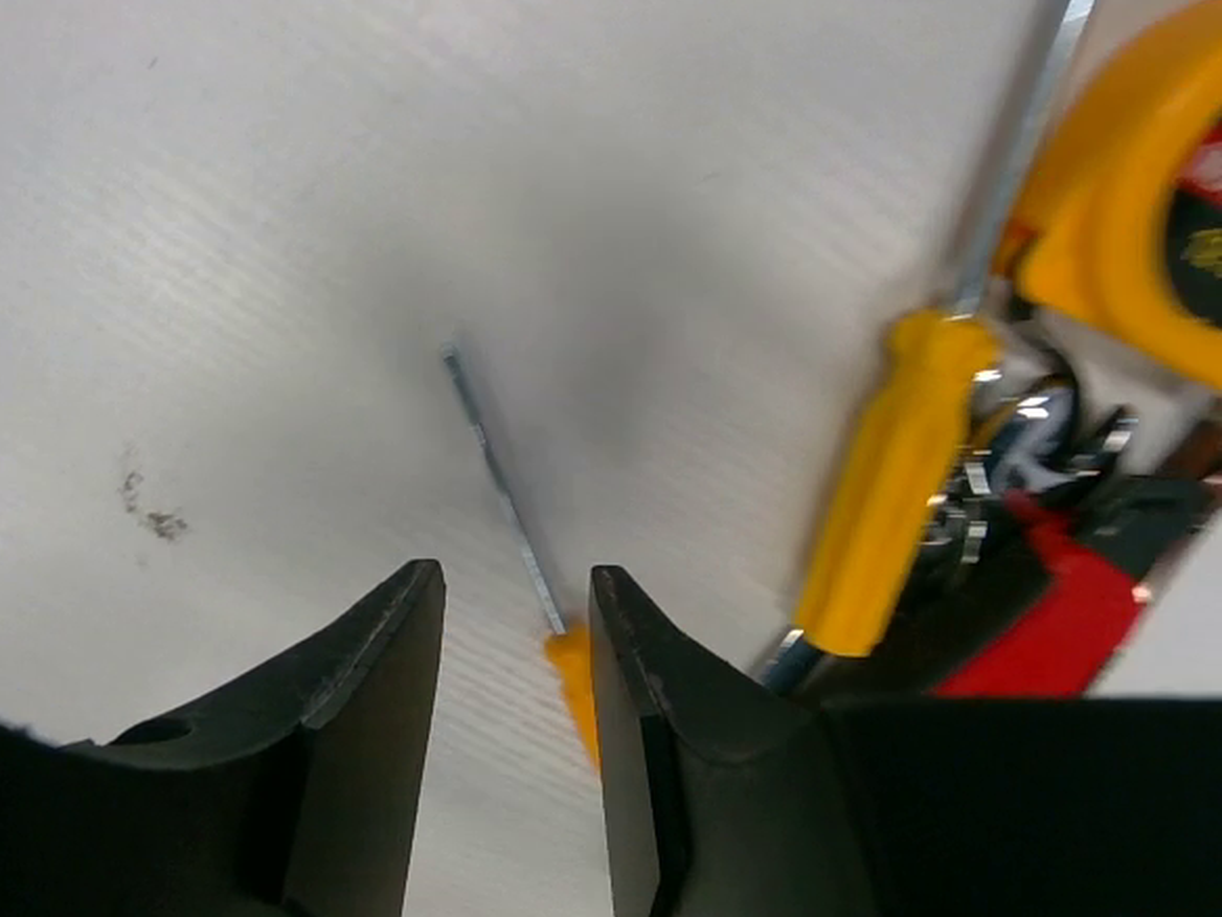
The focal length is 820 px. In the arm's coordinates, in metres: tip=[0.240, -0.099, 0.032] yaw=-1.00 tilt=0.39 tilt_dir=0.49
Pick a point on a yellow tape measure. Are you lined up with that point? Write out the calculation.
Yellow tape measure: at (1112, 243)
Where the gripper would land: (513, 523)
Error right in the picture ≈ 0.090 m
Error up in the picture ≈ 0.060 m
Picture right, in the arm's axes = (cos(yaw), sin(yaw)) = (cos(-1.00), sin(-1.00)) = (0.540, -0.841)
Picture up, in the arm's axes = (-sin(yaw), cos(yaw)) = (0.841, 0.540)
Move = error right * picture right + error up * picture up = 0.090 * (0.540, -0.841) + 0.060 * (0.841, 0.540) = (0.099, -0.043) m
Target = tip + move = (0.240, -0.099) + (0.099, -0.043) = (0.339, -0.142) m
Distance to move = sqrt(0.099^2 + (-0.043)^2) = 0.108 m
Lined up (within 0.02 m)? 0.108 >= 0.02, so no
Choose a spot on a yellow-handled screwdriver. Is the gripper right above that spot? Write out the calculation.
Yellow-handled screwdriver: at (913, 426)
Where the gripper would land: (513, 523)
Error right in the picture ≈ 0.070 m
Error up in the picture ≈ 0.028 m
Picture right, in the arm's axes = (cos(yaw), sin(yaw)) = (cos(-1.00), sin(-1.00)) = (0.540, -0.841)
Picture up, in the arm's axes = (-sin(yaw), cos(yaw)) = (0.841, 0.540)
Move = error right * picture right + error up * picture up = 0.070 * (0.540, -0.841) + 0.028 * (0.841, 0.540) = (0.061, -0.044) m
Target = tip + move = (0.240, -0.099) + (0.061, -0.044) = (0.301, -0.143) m
Distance to move = sqrt(0.061^2 + (-0.044)^2) = 0.075 m
Lined up (within 0.02 m)? 0.075 >= 0.02, so no
